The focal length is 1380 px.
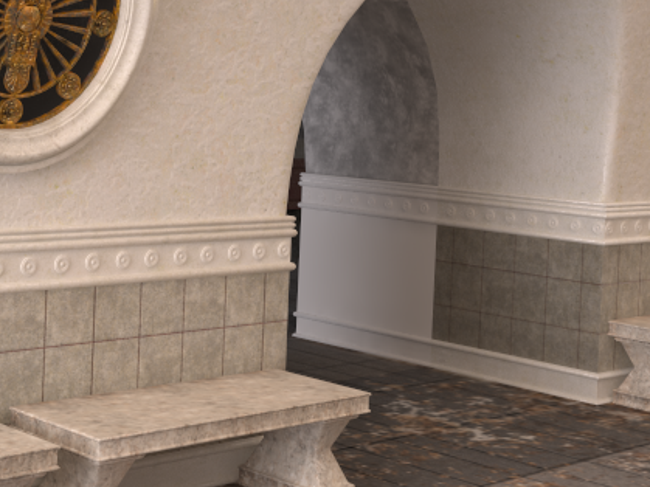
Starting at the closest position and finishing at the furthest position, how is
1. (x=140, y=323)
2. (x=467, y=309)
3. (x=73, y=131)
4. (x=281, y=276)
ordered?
(x=73, y=131) < (x=140, y=323) < (x=281, y=276) < (x=467, y=309)

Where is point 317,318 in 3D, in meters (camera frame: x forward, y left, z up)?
(10.25, 0.06, -0.55)

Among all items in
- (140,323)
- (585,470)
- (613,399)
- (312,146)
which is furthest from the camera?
(312,146)

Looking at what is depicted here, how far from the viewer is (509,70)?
8847mm

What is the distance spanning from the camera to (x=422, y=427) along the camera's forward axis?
7.81 meters

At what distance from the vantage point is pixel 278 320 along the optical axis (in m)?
6.62

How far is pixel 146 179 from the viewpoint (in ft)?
19.4

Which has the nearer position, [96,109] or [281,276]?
[96,109]

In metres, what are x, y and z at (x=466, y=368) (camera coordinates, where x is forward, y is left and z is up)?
(9.35, -0.92, -0.82)

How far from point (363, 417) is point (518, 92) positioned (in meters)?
2.39

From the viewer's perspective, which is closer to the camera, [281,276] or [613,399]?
[281,276]

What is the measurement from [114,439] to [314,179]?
5.22 m

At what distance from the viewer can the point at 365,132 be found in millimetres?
9862

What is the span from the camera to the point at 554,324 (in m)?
8.86

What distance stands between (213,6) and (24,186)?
3.80 ft

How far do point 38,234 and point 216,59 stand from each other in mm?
1145

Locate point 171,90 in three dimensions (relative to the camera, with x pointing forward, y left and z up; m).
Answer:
(5.90, 0.66, 0.66)

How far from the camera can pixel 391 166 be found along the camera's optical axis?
31.9ft

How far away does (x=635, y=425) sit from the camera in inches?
321

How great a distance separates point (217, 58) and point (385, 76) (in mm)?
3690

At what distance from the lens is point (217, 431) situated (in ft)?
18.3

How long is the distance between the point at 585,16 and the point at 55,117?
388 centimetres

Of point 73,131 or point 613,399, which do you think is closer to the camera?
point 73,131
